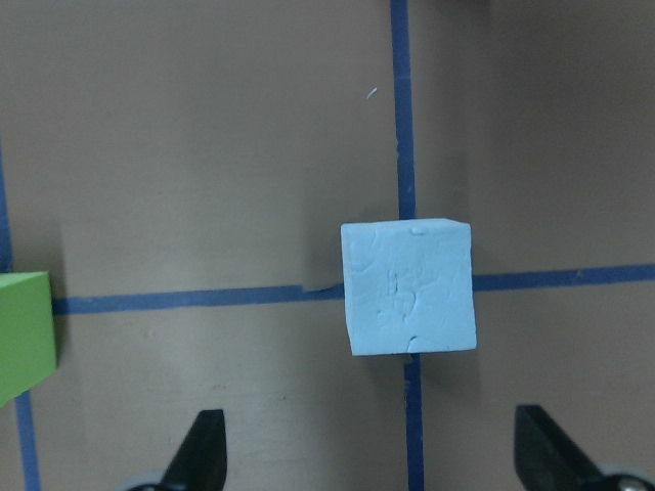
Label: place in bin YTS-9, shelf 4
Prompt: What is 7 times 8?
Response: Seven times eight is 56.

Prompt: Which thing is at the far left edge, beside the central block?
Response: A green block, only partly in view, is to the left of the light blue block.

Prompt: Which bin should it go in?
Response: It should go in bin YTS-9.

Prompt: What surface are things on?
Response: A flat greyish-brown surface

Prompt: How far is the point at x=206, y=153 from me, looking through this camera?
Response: 27.7 cm.

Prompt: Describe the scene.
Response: A light blue block sits where two blue lines cross on a flat, greyish-brown surface. Part of a green block shows at the left edge, on another blue line. Two dark gripper fingers reach in from the bottom.

